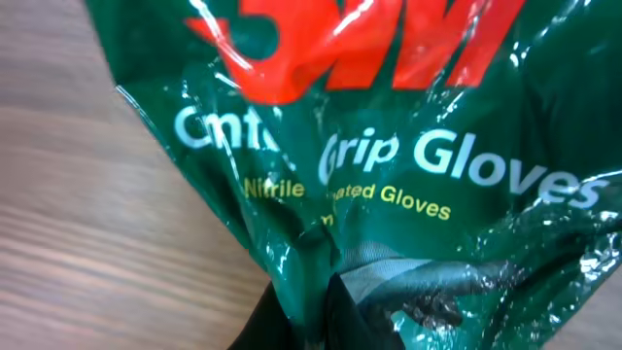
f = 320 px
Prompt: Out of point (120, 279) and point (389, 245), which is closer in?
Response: Point (389, 245).

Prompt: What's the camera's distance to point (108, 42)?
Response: 8.4 cm.

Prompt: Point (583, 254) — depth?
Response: 9.1 cm.

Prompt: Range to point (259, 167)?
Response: 8.7 cm.

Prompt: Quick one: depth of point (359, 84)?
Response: 8.0 cm.

